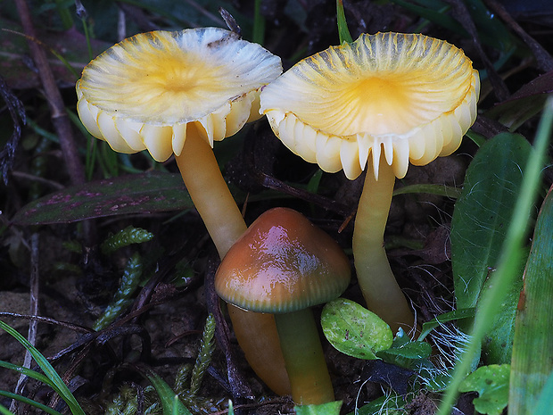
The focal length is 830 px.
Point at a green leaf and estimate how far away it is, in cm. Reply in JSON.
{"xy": [488, 233], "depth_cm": 12.1}
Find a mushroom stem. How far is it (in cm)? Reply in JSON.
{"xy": [223, 238], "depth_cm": 12.4}
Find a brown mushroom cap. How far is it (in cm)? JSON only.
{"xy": [283, 265], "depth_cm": 11.1}
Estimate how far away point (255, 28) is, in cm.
15.9
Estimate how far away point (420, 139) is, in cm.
10.0
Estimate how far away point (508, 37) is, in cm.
14.4
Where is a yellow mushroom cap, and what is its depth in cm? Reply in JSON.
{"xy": [375, 103], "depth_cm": 10.6}
